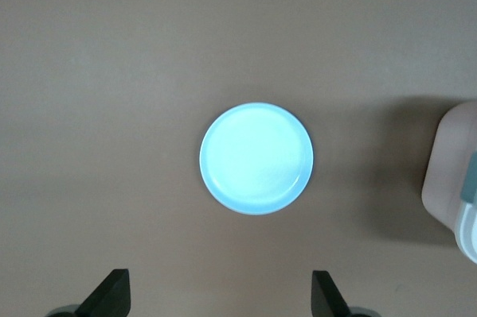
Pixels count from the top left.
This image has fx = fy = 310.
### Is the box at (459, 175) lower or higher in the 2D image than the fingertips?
Higher

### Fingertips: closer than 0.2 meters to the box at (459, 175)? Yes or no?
No

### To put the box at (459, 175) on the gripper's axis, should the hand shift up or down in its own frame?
up

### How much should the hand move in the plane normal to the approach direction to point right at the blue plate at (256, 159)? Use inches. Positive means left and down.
(-1.4, -2.0)

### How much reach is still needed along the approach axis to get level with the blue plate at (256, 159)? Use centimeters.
36.0

